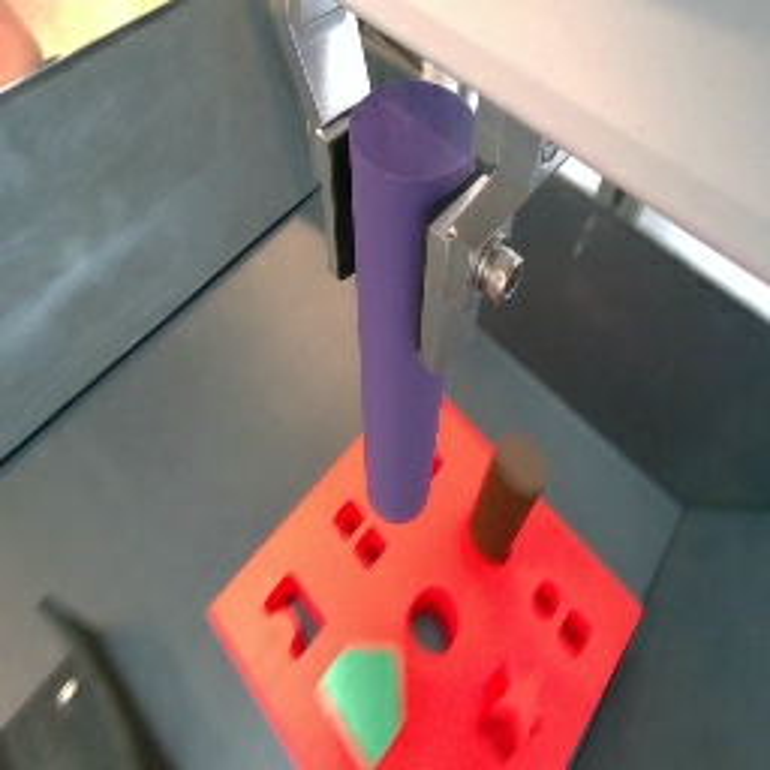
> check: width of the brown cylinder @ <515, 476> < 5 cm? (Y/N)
Y
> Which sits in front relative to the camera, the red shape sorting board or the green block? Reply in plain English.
The green block, it seems.
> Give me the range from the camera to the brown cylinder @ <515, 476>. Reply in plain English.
28.2 cm from the camera.
